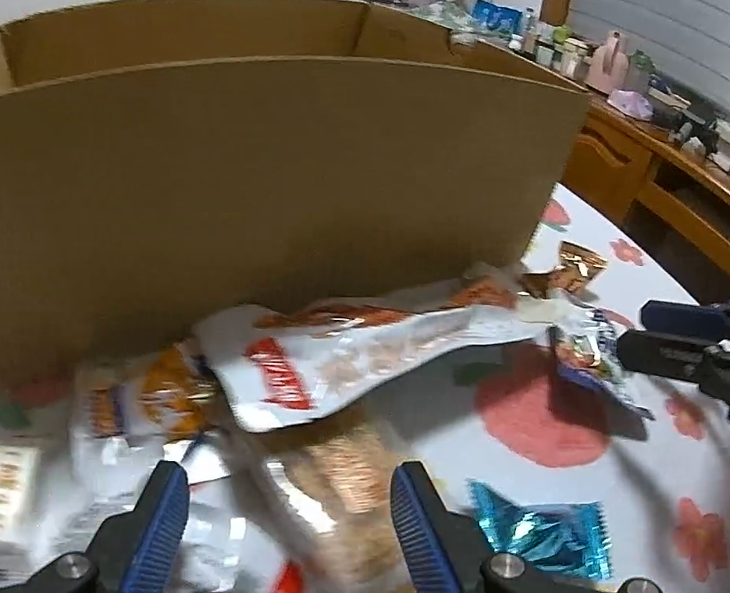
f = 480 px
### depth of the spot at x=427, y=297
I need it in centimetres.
25.3cm

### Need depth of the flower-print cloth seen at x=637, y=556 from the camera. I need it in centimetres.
15.9cm

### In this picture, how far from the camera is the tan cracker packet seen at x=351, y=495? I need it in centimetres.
13.9cm

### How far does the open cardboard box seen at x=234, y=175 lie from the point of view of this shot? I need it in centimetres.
15.5cm

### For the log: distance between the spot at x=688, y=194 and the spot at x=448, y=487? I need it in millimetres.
1337mm

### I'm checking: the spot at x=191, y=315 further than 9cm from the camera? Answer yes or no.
yes

